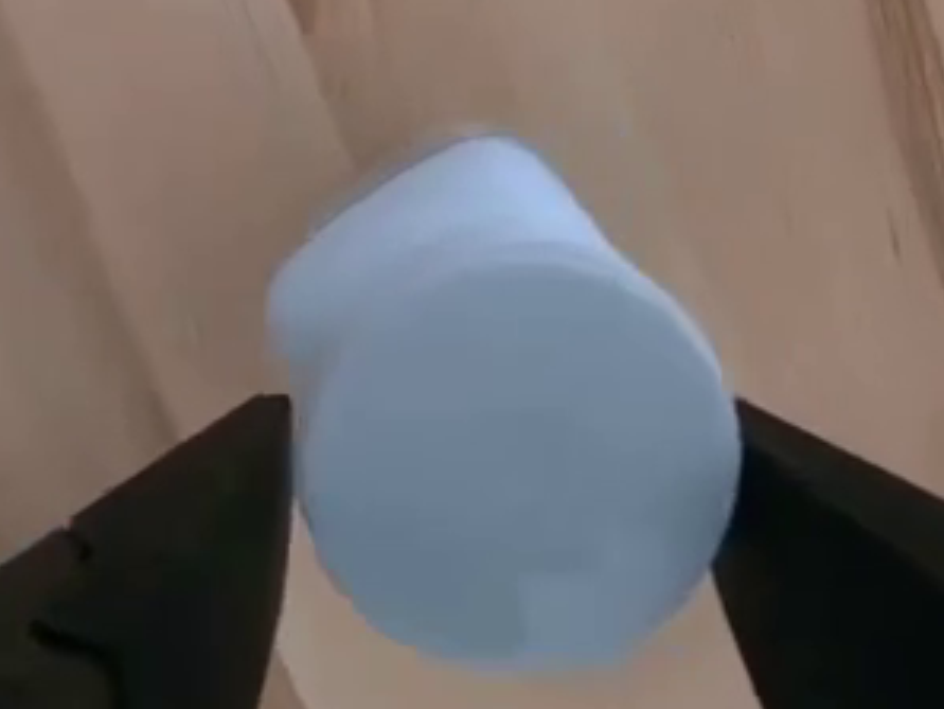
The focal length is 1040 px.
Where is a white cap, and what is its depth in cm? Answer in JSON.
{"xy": [506, 437], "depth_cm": 8.9}
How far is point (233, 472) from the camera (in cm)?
8.5
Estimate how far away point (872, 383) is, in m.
0.176
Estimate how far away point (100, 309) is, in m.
0.172
